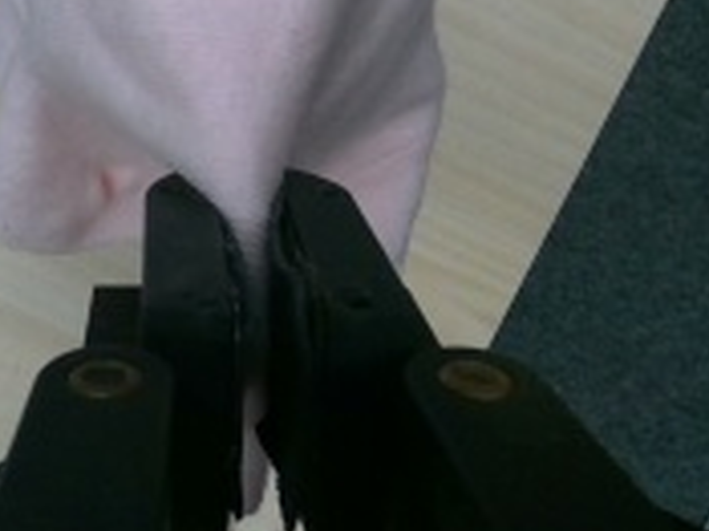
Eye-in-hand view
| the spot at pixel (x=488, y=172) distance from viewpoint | 29.0 centimetres |
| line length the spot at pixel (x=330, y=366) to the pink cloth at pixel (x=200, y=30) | 3.8 centimetres |
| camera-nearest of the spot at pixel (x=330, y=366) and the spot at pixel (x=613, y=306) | The spot at pixel (x=330, y=366) |
